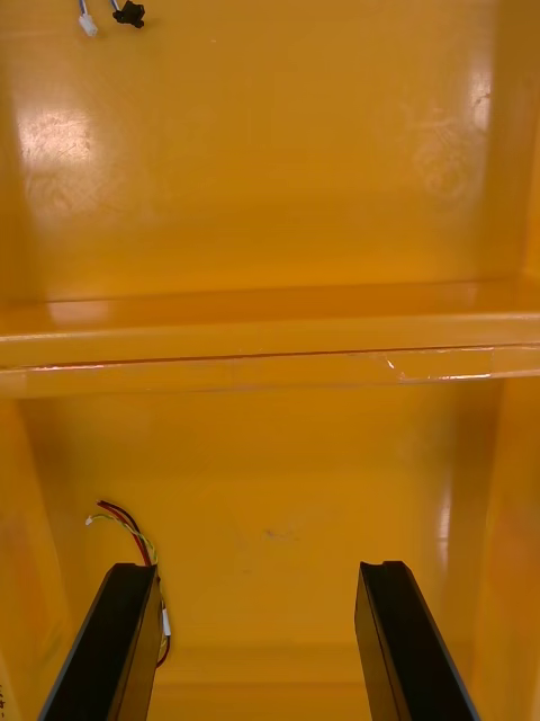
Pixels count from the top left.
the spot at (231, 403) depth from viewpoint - 278 mm.
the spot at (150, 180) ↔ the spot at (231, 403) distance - 136 mm.
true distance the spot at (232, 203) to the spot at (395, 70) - 105 mm.
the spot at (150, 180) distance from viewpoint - 239 mm.
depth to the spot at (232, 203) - 242 mm.
